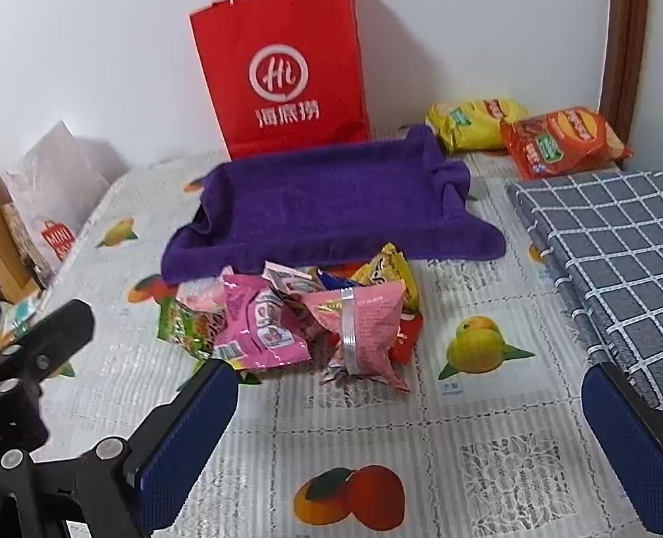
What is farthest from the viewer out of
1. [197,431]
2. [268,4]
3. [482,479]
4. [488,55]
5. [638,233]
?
[488,55]

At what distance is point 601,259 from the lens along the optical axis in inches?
13.35

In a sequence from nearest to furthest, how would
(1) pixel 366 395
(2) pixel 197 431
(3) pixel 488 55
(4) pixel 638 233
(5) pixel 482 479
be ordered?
(2) pixel 197 431, (5) pixel 482 479, (1) pixel 366 395, (4) pixel 638 233, (3) pixel 488 55

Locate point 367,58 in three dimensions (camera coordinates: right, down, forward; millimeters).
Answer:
(49, -351, 611)

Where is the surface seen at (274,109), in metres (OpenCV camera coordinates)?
(-0.091, -0.231, 0.560)

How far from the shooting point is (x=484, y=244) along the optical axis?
16.14 inches

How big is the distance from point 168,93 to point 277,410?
0.603 m

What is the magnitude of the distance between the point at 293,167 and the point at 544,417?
1.547ft

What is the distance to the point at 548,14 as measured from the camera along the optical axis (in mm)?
519

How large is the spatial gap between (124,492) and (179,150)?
0.771 m

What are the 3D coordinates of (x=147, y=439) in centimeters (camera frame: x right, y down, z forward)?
(-4.3, 3.8, 7.9)

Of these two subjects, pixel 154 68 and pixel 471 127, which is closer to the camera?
pixel 471 127

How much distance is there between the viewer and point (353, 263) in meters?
0.438

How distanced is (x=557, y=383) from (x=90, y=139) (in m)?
0.901

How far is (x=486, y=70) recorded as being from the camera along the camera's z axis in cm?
60.6

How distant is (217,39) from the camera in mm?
485

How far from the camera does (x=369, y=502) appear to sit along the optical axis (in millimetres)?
262

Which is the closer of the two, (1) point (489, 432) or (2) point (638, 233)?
(1) point (489, 432)

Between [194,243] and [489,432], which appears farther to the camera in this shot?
[194,243]

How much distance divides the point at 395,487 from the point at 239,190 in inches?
18.09

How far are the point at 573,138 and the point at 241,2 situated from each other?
1.647 feet

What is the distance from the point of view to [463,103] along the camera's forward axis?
1.891ft

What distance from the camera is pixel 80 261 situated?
55.6cm
